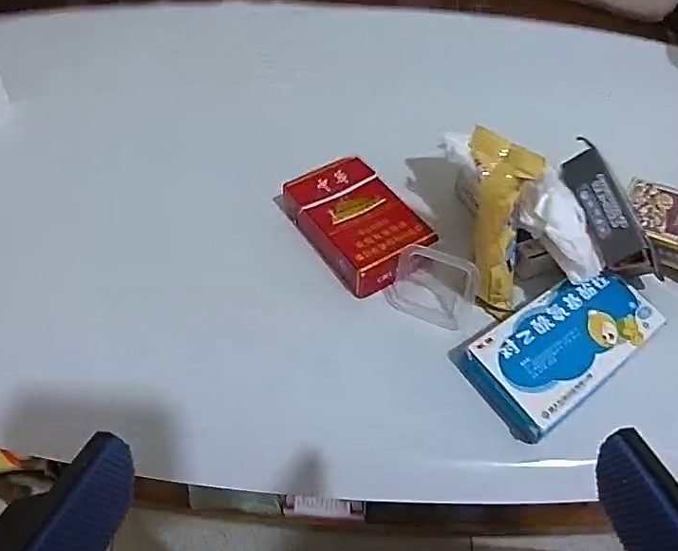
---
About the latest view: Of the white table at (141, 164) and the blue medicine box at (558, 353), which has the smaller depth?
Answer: The blue medicine box
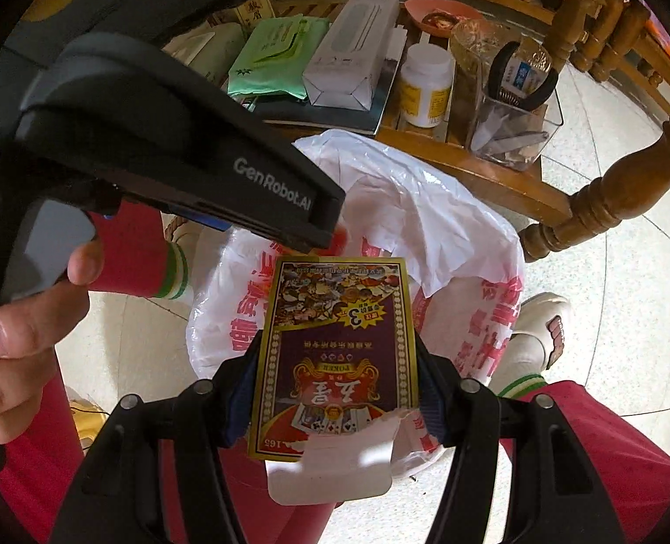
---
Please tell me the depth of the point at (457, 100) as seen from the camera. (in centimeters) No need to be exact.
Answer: Roughly 24 cm
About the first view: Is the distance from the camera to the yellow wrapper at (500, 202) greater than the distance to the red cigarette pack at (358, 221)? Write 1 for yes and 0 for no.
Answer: 0
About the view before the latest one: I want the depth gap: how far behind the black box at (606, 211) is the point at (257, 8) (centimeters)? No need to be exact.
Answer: Roughly 25 cm
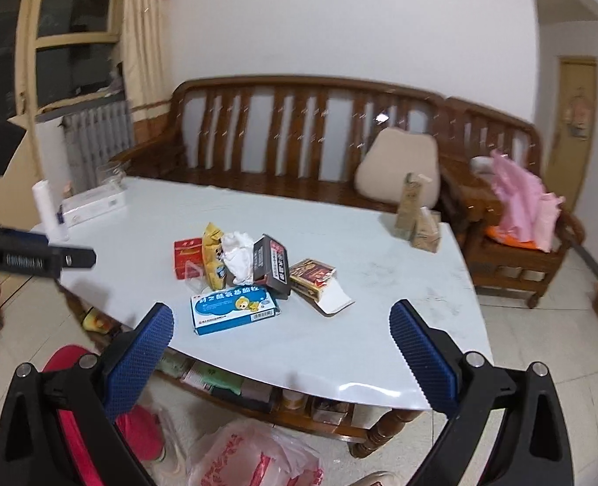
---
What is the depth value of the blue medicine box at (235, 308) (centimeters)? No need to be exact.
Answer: Roughly 34 cm
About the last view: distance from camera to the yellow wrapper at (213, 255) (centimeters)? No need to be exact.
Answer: Roughly 38 cm
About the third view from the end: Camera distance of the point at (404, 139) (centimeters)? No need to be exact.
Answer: Roughly 43 cm
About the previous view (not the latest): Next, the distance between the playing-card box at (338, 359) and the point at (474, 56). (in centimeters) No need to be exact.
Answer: Roughly 32 cm
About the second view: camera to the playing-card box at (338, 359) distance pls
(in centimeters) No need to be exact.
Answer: Roughly 9 cm
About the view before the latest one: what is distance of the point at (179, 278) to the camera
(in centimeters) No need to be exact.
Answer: Roughly 32 cm
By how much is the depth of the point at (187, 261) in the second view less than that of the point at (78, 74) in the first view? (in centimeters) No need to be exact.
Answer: 14 cm
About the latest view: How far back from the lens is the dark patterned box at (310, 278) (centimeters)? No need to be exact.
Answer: Roughly 39 cm
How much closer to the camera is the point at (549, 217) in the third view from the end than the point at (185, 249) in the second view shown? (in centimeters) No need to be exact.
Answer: 7 cm
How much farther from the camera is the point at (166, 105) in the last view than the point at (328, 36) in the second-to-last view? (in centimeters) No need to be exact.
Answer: 121 cm
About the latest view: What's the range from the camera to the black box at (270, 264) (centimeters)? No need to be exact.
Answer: Roughly 38 cm
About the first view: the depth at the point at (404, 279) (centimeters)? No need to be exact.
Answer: Roughly 34 cm
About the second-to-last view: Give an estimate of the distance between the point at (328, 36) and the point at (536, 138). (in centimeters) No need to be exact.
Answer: Roughly 24 cm
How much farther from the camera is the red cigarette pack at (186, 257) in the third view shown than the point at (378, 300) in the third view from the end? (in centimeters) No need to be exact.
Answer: 9 cm
